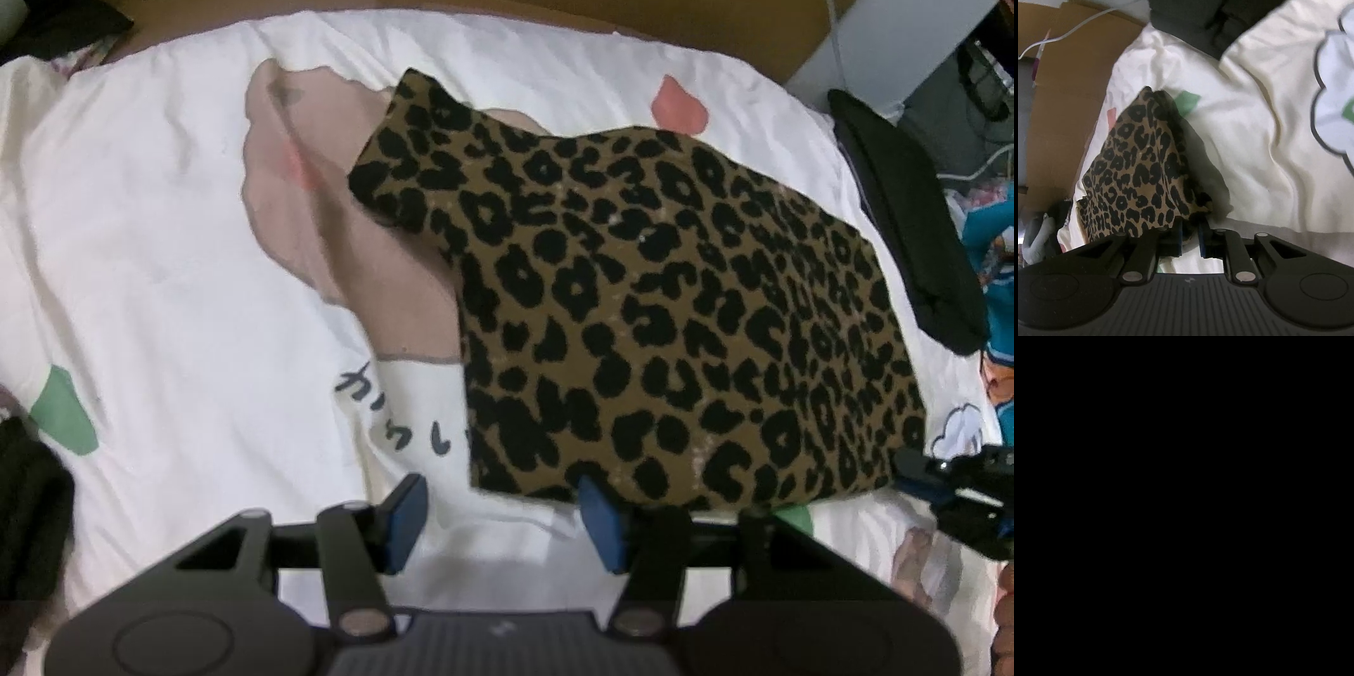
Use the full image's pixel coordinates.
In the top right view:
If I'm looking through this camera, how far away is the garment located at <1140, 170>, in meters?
0.187 meters
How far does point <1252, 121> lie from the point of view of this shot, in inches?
5.8 inches
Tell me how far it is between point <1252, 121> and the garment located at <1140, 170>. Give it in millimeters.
113 millimeters
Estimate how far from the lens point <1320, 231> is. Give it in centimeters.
10.0 centimeters
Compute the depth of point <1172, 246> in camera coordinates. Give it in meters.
0.089 meters
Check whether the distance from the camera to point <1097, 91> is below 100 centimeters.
yes
